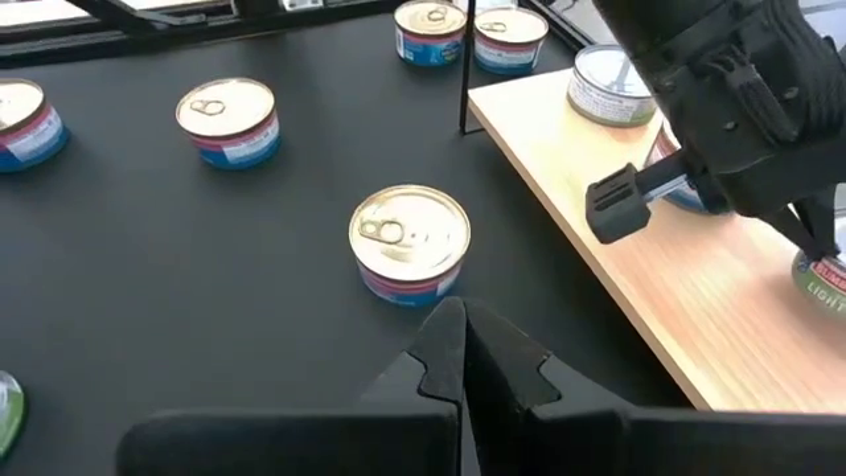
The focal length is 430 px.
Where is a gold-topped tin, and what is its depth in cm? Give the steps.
Position in the image: (411, 241)
Edges: (409, 184), (409, 304)
Size in pixels = 304 − 184 = 120 px
Physical size ≈ 9.0 cm
Distance from the camera = focal length × physical size ÷ size in pixels = 430 × 9.0 ÷ 120 = 32.2 cm
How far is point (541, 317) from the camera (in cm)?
31.3
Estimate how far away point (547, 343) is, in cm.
30.2
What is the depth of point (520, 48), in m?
0.482
